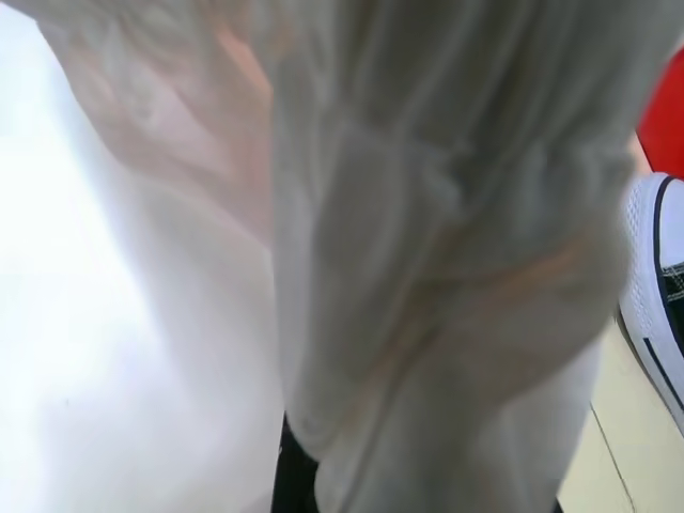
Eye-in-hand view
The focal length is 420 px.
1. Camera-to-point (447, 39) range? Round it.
6 cm
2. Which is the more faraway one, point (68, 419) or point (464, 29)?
Point (68, 419)
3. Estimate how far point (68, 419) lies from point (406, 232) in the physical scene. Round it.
12 cm
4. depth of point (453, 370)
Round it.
6 cm
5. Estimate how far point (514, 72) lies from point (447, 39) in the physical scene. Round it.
1 cm
